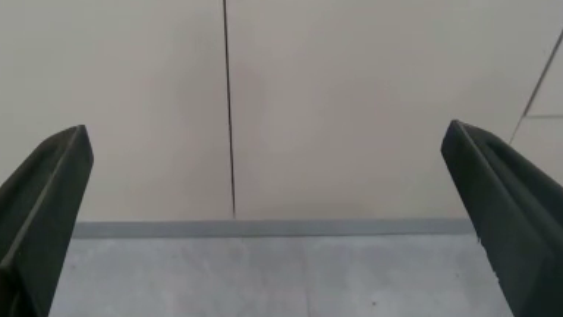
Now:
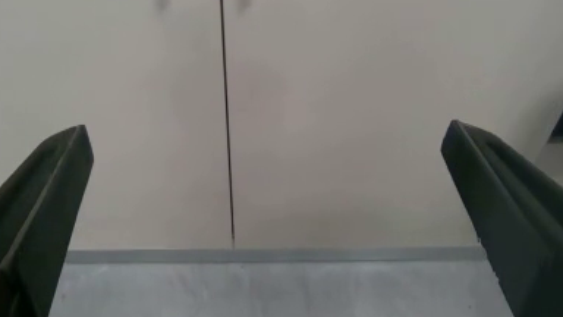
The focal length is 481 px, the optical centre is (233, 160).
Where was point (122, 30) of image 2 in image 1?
[133, 7]
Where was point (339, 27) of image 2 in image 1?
[330, 4]
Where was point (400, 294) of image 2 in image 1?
[393, 265]
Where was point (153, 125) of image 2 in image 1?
[160, 98]
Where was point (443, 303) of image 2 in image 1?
[433, 273]
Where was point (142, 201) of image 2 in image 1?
[149, 173]
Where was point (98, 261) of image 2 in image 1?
[105, 236]
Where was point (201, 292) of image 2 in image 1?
[204, 264]
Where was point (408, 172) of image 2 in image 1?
[397, 144]
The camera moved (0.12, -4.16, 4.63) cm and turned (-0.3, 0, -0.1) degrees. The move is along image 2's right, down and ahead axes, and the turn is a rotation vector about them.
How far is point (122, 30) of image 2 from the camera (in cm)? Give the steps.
Same point in image 1: (133, 7)
Lens distortion: small
Corrected for the turn = (133, 7) rotated by (0.3, 0, 0.1) degrees = (133, 4)
Parallax in y = 4 − 30 = -26 px
Pixels from centre = 4 − 160 = -156 px
Depth = (focal length × move down − pixels from centre × move ahead) ÷ parallax = (481 × (-4.16) − (-156) × 4.63) ÷ (-26) = (-2000.96 − (-722.28)) ÷ (-26) = -1278.68 ÷ (-26) = 49.2 cm
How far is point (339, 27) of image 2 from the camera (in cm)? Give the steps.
Same point in image 1: (330, 4)
Lens distortion: small
Corrected for the turn = (330, 4) rotated by (0.3, 0, 0.1) degrees = (330, 1)
Parallax in y = 1 − 27 = -26 px
Pixels from centre = 1 − 160 = -159 px
Depth = (focal length × move down − pixels from centre × move ahead) ÷ parallax = (481 × (-4.16) − (-159) × 4.63) ÷ (-26) = (-2000.96 − (-736.17)) ÷ (-26) = -1264.79 ÷ (-26) = 48.6 cm
